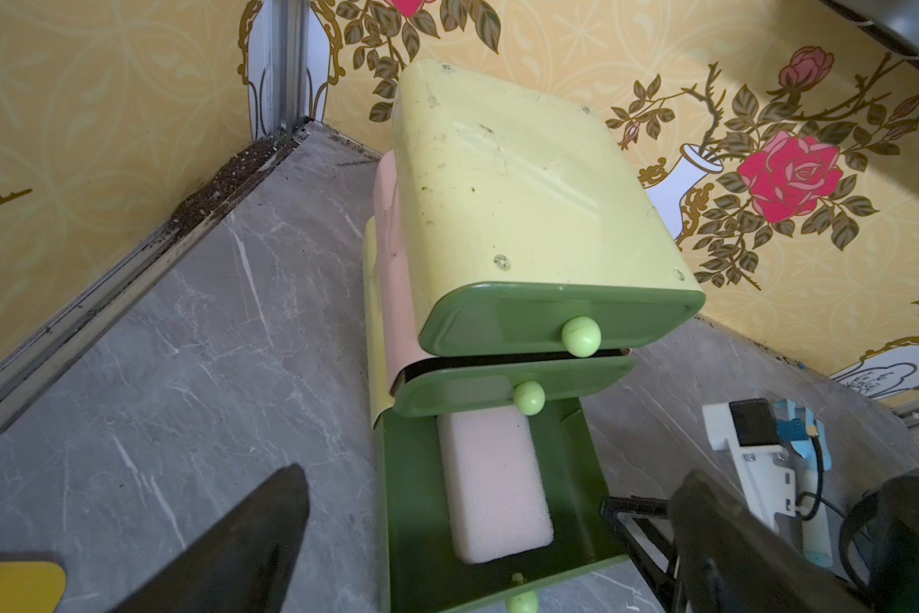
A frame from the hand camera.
Operator: Give the fingertip-relative position of the white sponge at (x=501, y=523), gripper frame. I need it in millimetres.
Robot: 13 mm to the right, 199 mm down, 115 mm forward
Operator: How far above or below the gripper's pointing line is the pulled-out bottom drawer at (x=432, y=587) in the wrist camera image, in millimetres?
Robot: 245 mm down
Operator: Is the pulled-out bottom drawer at (x=432, y=587) left or right of the robot hand?
Robot: left
Operator: Robot, how far forward along the gripper's pointing direction is the pulled-out bottom drawer at (x=432, y=587) from your fingertips, in millimetres?
Robot: 97 mm
